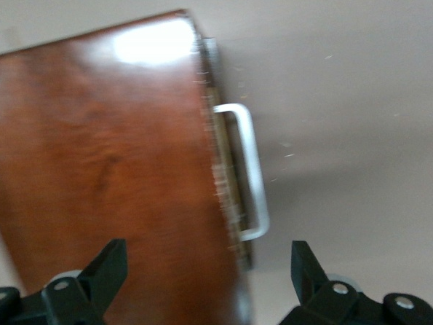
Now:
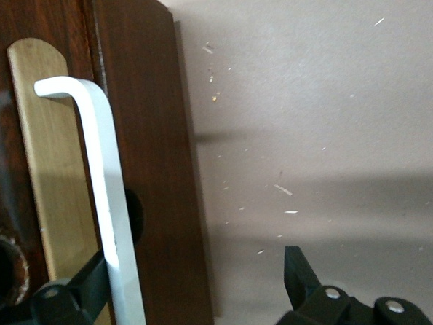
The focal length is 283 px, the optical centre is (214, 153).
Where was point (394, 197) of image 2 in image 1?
[338, 141]
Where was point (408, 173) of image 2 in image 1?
[343, 129]
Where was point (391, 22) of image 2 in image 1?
[333, 58]
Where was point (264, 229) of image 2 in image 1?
[275, 168]
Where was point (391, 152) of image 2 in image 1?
[335, 120]
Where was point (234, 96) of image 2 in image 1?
[255, 96]
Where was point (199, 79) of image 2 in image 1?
[232, 86]
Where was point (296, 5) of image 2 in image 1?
[288, 46]
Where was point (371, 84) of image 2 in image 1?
[325, 87]
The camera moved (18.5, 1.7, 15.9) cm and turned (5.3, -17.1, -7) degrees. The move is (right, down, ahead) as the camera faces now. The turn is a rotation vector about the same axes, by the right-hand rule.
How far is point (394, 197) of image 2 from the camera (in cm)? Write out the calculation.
In image 1: (338, 141)
Lens distortion: small
Without the rotation = (338, 141) rotated by (-5.3, 17.1, 7) degrees = (457, 192)
Shift in x = 457 - 394 = 63 px
Pixels from centre = 457 - 214 = 243 px
Depth = (focal length * move right - pixels from centre * move ahead) / shift = (283 * 18.5 - 243 * 15.9) / 63 = (5235.5 - 3863.7) / 63 = 1371.8 / 63 = 21.8 cm
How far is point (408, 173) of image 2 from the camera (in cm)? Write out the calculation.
In image 1: (343, 129)
Lens distortion: small
Without the rotation = (343, 129) rotated by (-5.3, 17.1, 7) degrees = (466, 178)
Shift in x = 466 - 408 = 58 px
Pixels from centre = 466 - 214 = 252 px
Depth = (focal length * move right - pixels from centre * move ahead) / shift = (283 * 18.5 - 252 * 15.9) / 58 = (5235.5 - 4006.8) / 58 = 1228.7 / 58 = 21.2 cm
